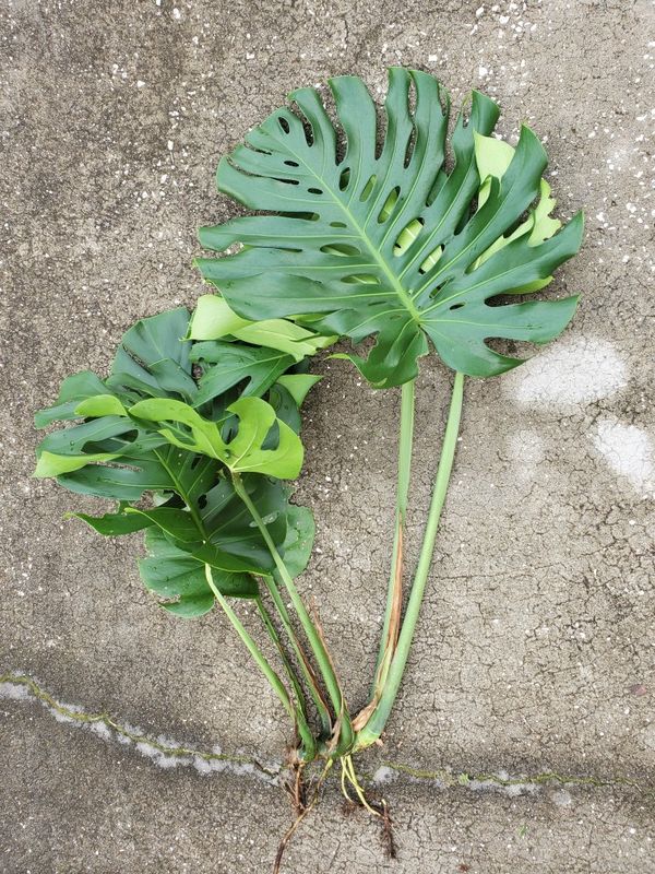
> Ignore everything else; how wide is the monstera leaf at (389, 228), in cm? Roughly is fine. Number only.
43
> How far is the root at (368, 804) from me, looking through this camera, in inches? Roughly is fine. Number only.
48
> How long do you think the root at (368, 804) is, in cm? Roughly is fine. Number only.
14
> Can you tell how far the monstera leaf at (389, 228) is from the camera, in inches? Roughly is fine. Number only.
43
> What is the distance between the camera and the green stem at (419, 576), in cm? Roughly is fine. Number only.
117
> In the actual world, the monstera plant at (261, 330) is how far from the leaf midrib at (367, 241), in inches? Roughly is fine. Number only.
6
